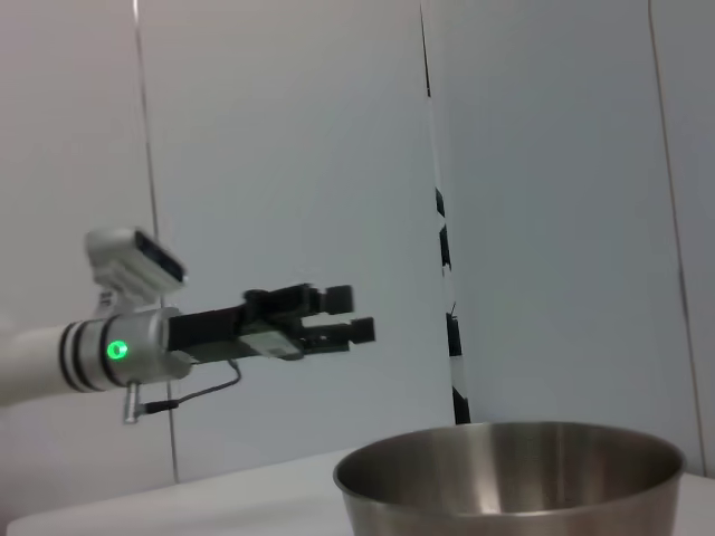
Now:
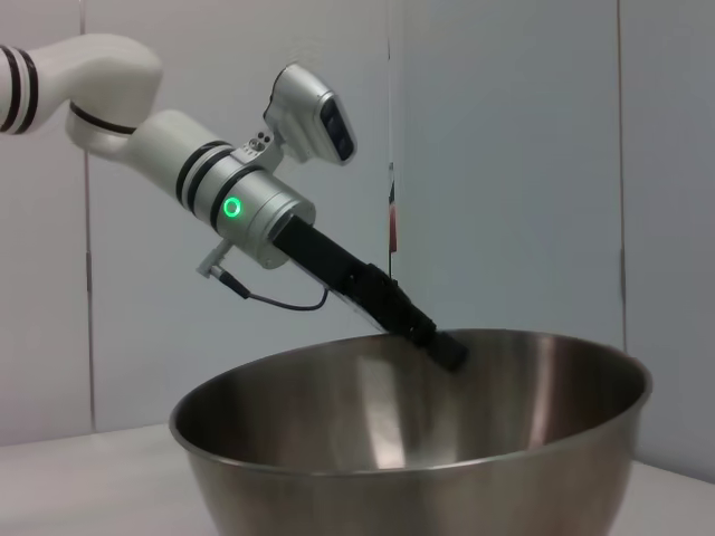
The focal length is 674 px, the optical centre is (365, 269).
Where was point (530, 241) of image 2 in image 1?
[585, 266]
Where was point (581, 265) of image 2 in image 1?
[640, 286]
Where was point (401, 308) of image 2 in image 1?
moved
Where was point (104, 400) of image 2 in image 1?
[184, 450]
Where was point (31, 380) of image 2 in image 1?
[117, 435]
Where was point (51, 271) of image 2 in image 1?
hidden
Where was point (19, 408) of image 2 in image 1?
[107, 463]
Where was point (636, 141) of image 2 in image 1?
[683, 161]
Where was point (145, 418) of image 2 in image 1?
[224, 465]
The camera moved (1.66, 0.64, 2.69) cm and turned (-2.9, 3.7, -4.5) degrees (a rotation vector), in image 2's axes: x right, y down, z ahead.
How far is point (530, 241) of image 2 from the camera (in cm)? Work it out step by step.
Same point in image 1: (585, 266)
Lens distortion: small
Without the rotation = (585, 266) rotated by (2.9, -3.7, 4.5) degrees = (539, 248)
Disparity in x = 539 - 530 = 9 px, too small to triangulate
Depth ~ 76.9 cm
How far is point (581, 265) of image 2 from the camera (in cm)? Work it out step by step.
Same point in image 1: (640, 286)
Lens distortion: small
Without the rotation = (640, 286) rotated by (2.9, -3.7, 4.5) degrees = (590, 271)
Disparity in x = 590 - 581 = 9 px, too small to triangulate
Depth ~ 70.7 cm
